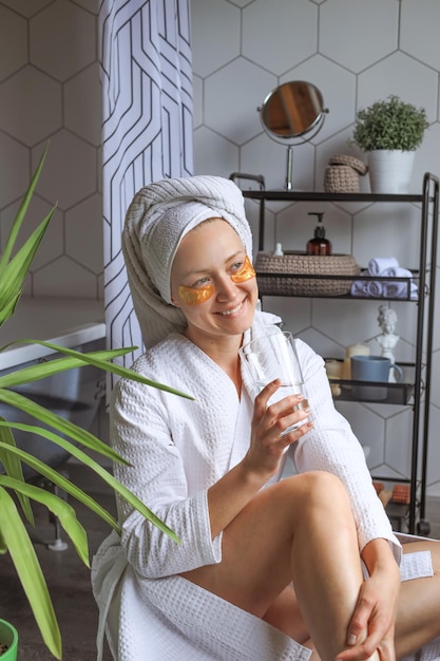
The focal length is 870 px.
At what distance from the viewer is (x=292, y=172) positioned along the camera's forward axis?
301 cm

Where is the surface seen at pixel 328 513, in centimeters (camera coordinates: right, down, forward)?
(17, 28, 133)

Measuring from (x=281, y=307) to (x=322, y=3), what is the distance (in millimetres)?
1029

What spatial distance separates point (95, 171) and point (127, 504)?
1991mm

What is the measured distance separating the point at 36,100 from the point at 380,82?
1.27 metres

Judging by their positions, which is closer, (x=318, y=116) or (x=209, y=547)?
(x=209, y=547)

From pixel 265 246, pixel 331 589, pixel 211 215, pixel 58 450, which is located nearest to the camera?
pixel 331 589

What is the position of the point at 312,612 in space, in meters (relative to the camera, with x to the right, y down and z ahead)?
(0.14, 0.42, 1.29)

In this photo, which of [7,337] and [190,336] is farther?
[7,337]

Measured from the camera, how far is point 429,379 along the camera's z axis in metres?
2.94

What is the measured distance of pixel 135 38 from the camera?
253cm

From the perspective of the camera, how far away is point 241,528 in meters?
1.42

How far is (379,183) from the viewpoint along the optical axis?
2658 mm

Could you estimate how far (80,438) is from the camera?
3.53 ft

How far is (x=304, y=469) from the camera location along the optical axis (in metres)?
1.61

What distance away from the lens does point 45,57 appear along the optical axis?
10.6ft

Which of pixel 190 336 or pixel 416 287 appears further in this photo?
pixel 416 287

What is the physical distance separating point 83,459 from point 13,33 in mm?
2606

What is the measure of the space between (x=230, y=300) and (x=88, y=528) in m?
1.59

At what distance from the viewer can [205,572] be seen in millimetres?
1443

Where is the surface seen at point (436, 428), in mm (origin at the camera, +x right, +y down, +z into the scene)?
(747, 337, 3016)

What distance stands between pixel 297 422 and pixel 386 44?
6.47 ft

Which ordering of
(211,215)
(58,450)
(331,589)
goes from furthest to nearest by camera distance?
1. (58,450)
2. (211,215)
3. (331,589)
